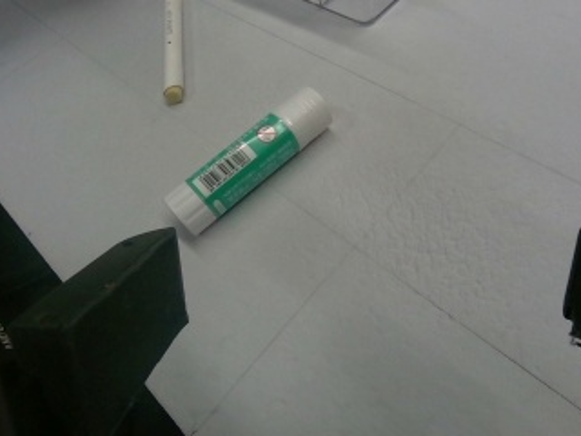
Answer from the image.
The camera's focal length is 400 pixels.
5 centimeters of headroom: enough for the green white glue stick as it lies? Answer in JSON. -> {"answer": true}
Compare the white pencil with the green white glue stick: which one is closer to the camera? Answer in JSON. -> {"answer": "green white glue stick"}
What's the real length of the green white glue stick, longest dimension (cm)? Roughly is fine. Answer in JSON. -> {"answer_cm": 10}
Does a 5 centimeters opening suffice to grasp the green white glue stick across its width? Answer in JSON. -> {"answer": true}
